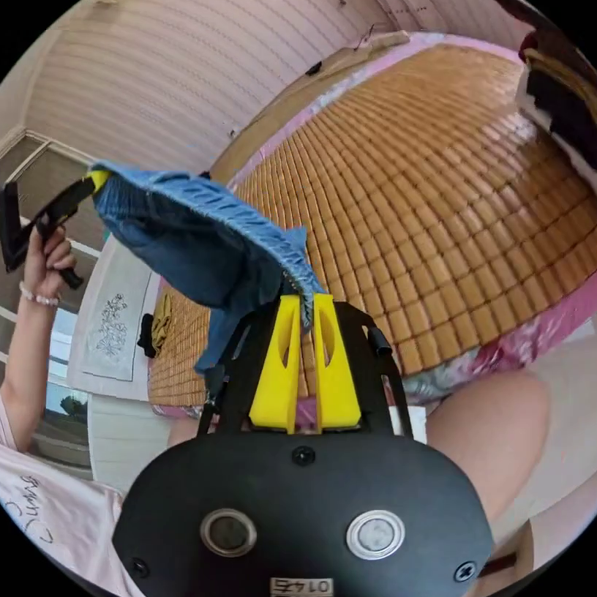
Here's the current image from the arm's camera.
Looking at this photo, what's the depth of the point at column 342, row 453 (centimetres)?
about 4.4 centimetres

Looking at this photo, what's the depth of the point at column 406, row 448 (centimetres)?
about 4.2 centimetres

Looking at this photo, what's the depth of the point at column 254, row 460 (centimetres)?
about 4.3 centimetres

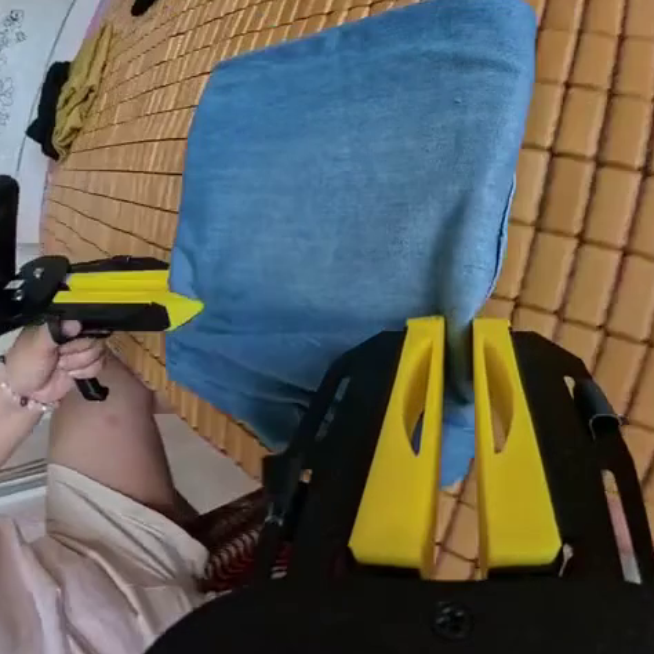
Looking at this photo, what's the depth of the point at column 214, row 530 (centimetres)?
about 54.8 centimetres

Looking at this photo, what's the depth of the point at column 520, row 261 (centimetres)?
about 16.4 centimetres

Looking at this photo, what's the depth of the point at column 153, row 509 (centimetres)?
about 49.2 centimetres

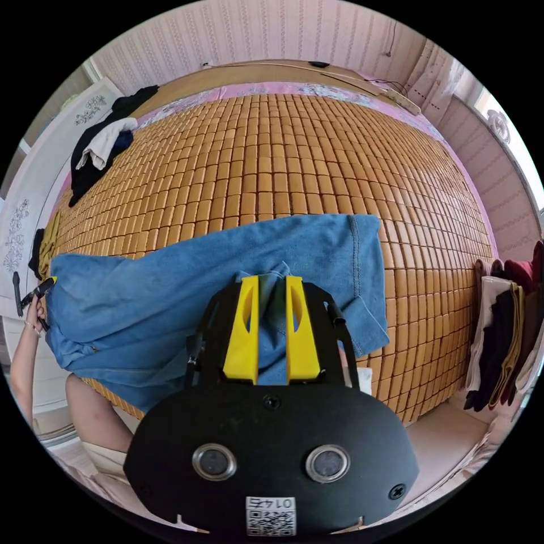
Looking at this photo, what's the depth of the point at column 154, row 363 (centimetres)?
about 15.3 centimetres

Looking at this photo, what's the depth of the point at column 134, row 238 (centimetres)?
about 20.1 centimetres

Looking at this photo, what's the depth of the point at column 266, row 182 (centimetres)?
about 20.1 centimetres

